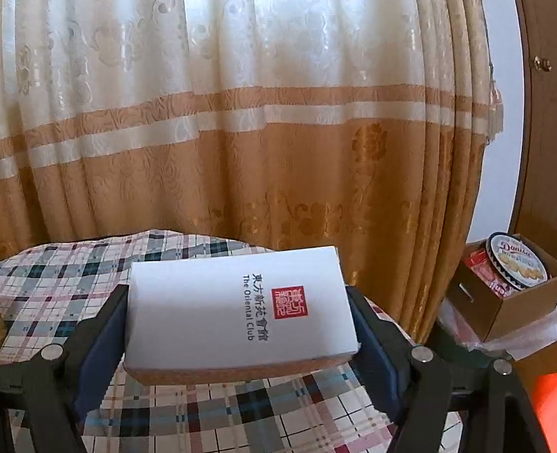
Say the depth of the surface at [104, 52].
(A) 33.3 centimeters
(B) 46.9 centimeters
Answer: A
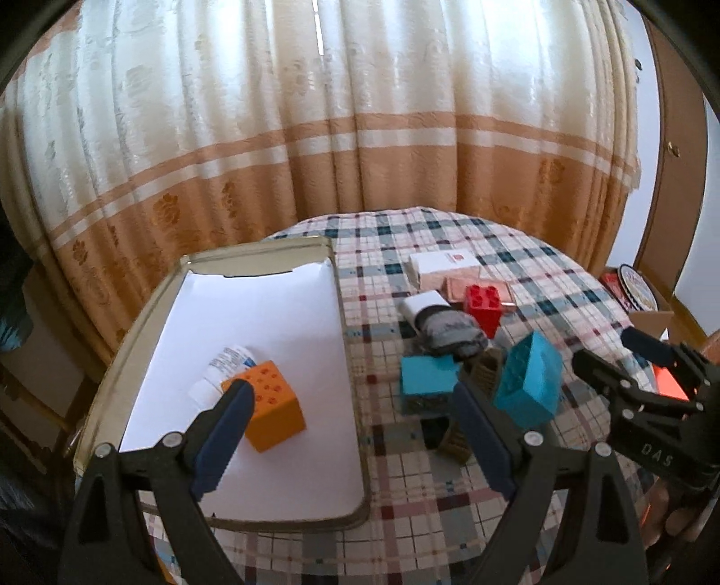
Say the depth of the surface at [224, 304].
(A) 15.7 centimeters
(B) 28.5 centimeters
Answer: B
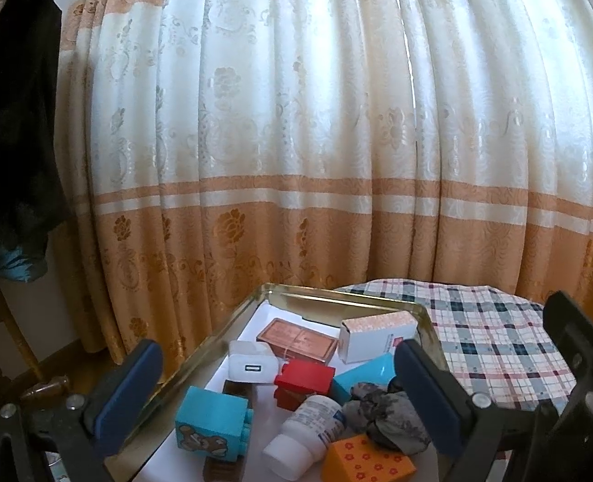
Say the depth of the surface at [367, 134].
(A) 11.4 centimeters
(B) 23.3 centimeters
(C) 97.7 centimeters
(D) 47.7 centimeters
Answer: D
